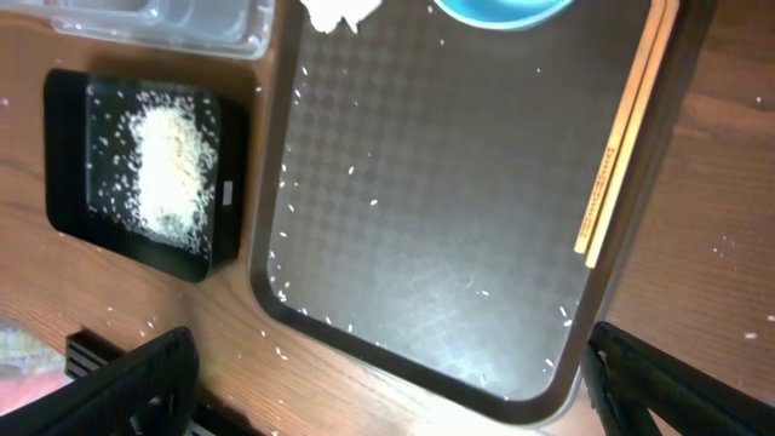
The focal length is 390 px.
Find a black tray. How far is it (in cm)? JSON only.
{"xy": [461, 113], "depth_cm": 29.6}
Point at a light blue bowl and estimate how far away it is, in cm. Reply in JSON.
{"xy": [506, 19], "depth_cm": 24.3}
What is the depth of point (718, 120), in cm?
23.7
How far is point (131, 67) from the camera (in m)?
0.438
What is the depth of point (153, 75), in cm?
42.5
